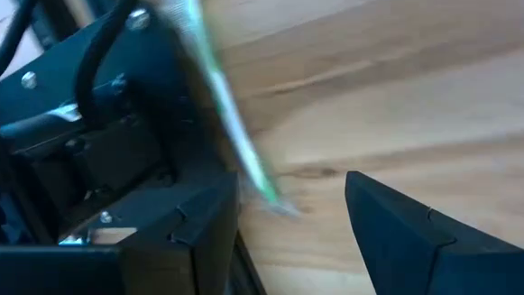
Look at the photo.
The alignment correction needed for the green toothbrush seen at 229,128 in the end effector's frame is 30 mm to the left and 1 mm up.
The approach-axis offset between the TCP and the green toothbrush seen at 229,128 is 66 mm.
